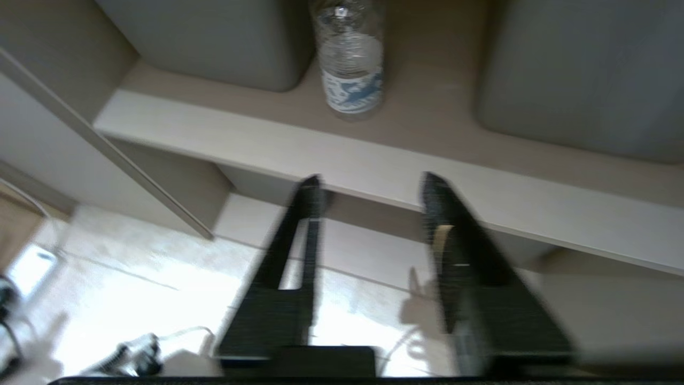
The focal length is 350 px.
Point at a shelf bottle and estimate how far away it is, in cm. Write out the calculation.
Pixel: (349, 59)
Endpoints: (318, 59), (383, 59)
Apparent span = 383 - 318 = 65 px
Real span ≈ 6.9 cm
Distance = focal length · real span / apparent span = 350 · 6.9 / 65 = 37.2 cm
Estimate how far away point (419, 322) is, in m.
0.733
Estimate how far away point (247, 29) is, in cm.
36.3
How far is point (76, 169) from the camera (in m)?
0.610
